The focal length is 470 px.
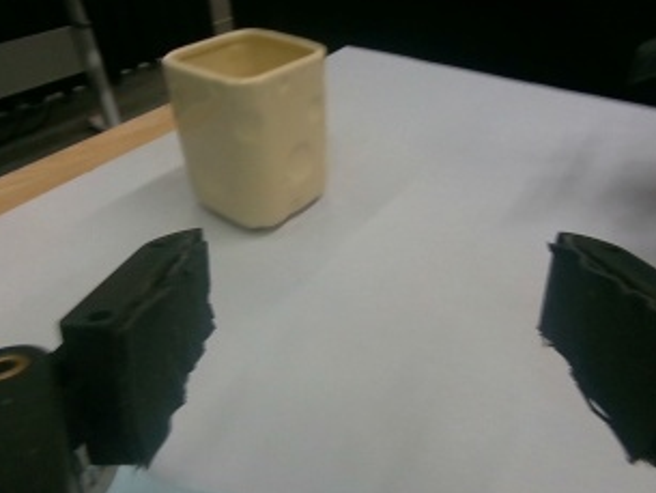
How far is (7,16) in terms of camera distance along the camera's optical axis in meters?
1.680

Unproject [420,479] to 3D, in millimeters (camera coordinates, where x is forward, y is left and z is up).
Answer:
(203, -40, -101)

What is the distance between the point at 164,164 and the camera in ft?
1.347

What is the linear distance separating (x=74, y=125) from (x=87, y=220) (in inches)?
72.71

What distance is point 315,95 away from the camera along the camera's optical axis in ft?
0.992

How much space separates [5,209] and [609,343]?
0.458 meters

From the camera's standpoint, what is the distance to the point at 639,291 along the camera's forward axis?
7.3 cm

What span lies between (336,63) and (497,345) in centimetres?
45.5

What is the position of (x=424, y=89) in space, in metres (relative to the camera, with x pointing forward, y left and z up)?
(0.530, -0.111, 0.179)

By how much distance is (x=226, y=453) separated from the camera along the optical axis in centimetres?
21.3

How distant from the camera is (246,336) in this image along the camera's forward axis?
265 mm

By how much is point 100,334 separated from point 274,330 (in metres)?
0.206

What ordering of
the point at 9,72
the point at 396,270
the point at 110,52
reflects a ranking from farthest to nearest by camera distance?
the point at 110,52 > the point at 9,72 > the point at 396,270

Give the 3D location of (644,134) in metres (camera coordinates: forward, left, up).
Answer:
(0.442, -0.304, 0.108)

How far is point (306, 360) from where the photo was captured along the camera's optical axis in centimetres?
25.1

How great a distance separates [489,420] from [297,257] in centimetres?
15.4

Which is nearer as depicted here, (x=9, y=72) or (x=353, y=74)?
(x=353, y=74)

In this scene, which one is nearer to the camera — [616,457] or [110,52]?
[616,457]

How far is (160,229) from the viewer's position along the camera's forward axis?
34.0 centimetres

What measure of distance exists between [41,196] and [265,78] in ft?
0.752

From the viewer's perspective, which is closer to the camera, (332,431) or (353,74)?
(332,431)

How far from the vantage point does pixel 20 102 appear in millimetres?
1966

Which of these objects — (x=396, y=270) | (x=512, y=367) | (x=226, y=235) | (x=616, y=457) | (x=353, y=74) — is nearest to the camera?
(x=616, y=457)
